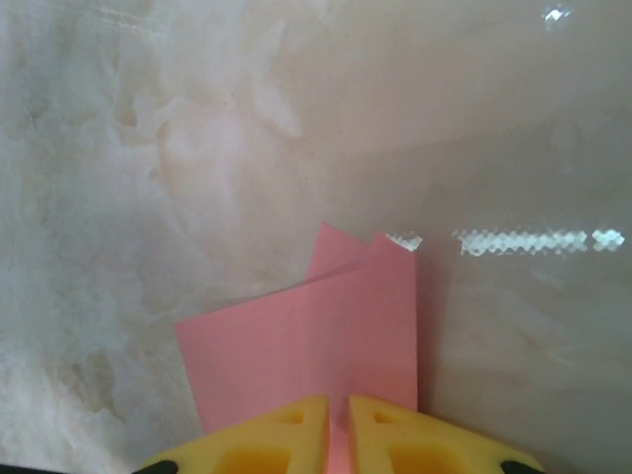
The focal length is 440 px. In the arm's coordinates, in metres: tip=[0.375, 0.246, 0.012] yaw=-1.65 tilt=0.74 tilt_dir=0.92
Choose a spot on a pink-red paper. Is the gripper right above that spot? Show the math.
Pink-red paper: at (334, 335)
Spot straight below the gripper: (348, 411)
Gap right in the picture ~ -0.002 m
Gap up in the picture ~ 0.017 m
Picture right, in the arm's axes = (cos(yaw), sin(yaw)) = (cos(-1.65), sin(-1.65)) = (-0.079, -0.997)
Picture up, in the arm's axes = (-sin(yaw), cos(yaw)) = (0.997, -0.079)
Move = gap right * picture right + gap up * picture up = -0.002 * (-0.079, -0.997) + 0.017 * (0.997, -0.079) = (0.017, 0.001) m
Target = tip + move = (0.375, 0.246) + (0.017, 0.001) = (0.392, 0.247) m
Distance to move = sqrt(0.017**2 + 0.001**2) = 0.017 m
Lined up (within 0.02 m)? 0.017 < 0.02, so yes
